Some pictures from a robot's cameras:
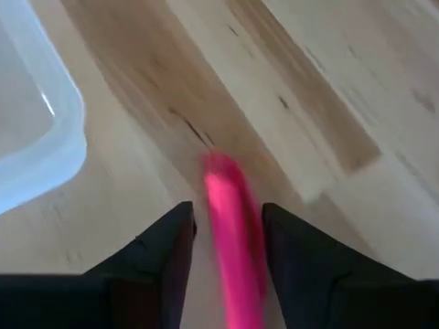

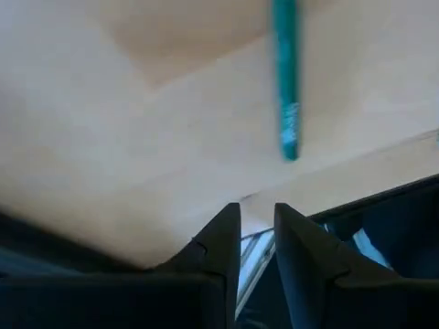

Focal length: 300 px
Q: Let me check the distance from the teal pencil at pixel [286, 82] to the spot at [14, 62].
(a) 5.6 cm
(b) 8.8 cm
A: (b) 8.8 cm
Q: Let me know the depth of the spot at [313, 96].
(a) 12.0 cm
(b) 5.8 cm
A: (a) 12.0 cm
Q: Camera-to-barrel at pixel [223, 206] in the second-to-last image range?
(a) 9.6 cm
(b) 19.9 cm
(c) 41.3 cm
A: (a) 9.6 cm
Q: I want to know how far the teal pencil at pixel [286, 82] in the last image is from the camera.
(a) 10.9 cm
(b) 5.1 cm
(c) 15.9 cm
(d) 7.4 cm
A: (a) 10.9 cm
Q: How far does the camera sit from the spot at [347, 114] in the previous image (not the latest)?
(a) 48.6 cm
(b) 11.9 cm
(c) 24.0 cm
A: (b) 11.9 cm
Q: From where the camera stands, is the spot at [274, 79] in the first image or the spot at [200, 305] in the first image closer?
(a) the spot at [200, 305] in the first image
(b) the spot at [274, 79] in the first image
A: (a) the spot at [200, 305] in the first image
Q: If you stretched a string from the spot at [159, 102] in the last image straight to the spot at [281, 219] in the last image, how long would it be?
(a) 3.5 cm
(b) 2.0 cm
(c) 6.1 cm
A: (c) 6.1 cm
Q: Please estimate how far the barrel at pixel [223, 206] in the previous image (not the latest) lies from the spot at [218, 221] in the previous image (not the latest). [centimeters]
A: 0.5 cm
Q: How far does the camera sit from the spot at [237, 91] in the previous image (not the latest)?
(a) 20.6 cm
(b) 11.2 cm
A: (b) 11.2 cm
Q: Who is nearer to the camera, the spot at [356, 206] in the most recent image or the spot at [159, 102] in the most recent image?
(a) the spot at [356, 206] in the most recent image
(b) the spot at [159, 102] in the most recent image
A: (b) the spot at [159, 102] in the most recent image
